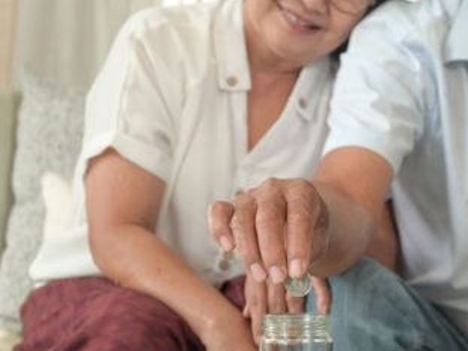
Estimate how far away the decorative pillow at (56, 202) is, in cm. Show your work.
Edges: (49, 172), (51, 237)
Real size ≈ 11.5 cm
Size in pixels = sqrt((51 - 49)^2 + (237 - 172)^2) = 65 px
Focal length ≈ 1360 px
Depth = focal length * real size / size in pixels = 1360 * 11.5 / 65 = 240.6 cm
